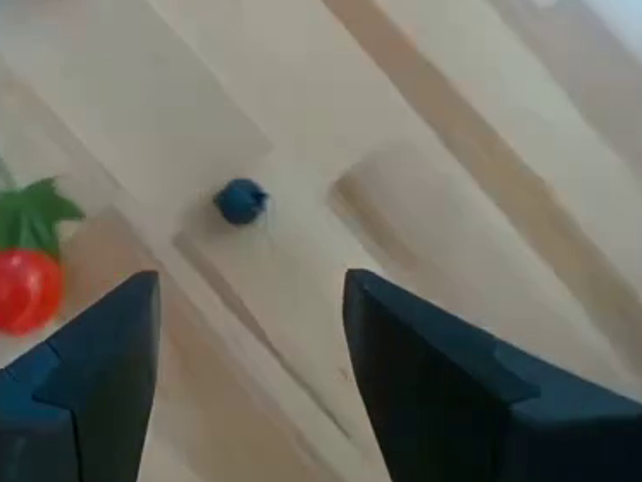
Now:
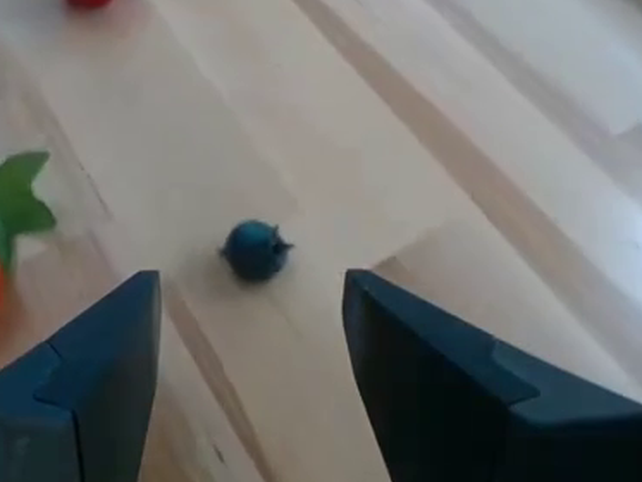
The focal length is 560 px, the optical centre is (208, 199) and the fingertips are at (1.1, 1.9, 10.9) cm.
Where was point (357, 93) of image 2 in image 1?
[308, 11]
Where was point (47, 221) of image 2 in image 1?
[76, 214]
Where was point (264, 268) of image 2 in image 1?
[250, 211]
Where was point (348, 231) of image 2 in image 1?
[312, 160]
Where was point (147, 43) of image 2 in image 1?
out of view
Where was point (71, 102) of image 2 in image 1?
[52, 82]
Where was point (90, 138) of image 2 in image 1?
[81, 117]
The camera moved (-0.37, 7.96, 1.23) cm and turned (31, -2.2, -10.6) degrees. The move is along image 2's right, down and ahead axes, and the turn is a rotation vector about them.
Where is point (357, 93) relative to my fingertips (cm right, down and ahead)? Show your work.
Match in image 1: (308, 11)
Lens distortion: small
With the camera's turn undone = (308, 11) rotated by (-31, 2.2, 10.6) degrees = (333, 344)
Disparity in y = 344 - 93 = 251 px
Pixels from centre = 344 - 199 = 145 px
Depth = (focal length * move down - pixels from centre * move ahead) / disparity = (560 * 7.96 - 145 * 1.23) / 251 = (4457.6 - 178.35) / 251 = 4279.25 / 251 = 17.0 cm
Right of the camera = (x - centre x) * depth / focal length = (357 - 208) * 17.0 / 560 = 4.5 cm
Down from the camera = (y - centre y) * depth / focal length = (93 - 199) * 17.0 / 560 = -3.2 cm
Offset = (right, down, depth) - fingertips = (4.5, -3.2, 17.0) - (1.1, 1.9, 10.9) = (3.4, -5.1, 6.1) cm
Between the fingers? no
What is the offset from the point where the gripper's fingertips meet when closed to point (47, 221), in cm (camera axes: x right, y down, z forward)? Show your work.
Match in image 1: (76, 214)
Lens distortion: small
With the camera's turn undone = (76, 214) rotated by (-31, 2.2, 10.6) degrees = (47, 523)
Disparity in y = 523 - 221 = 302 px
Pixels from centre = 523 - 199 = 324 px
Depth = (focal length * move down - pixels from centre * move ahead) / disparity = (560 * 7.96 - 324 * 1.23) / 302 = (4457.6 - 398.52) / 302 = 4059.08 / 302 = 13.4 cm
Right of the camera = (x - centre x) * depth / focal length = (47 - 208) * 13.4 / 560 = -3.9 cm
Down from the camera = (y - centre y) * depth / focal length = (221 - 199) * 13.4 / 560 = 0.5 cm
Offset = (right, down, depth) - fingertips = (-3.9, 0.5, 13.4) - (1.1, 1.9, 10.9) = (-5.0, -1.4, 2.5) cm
Between the fingers? no
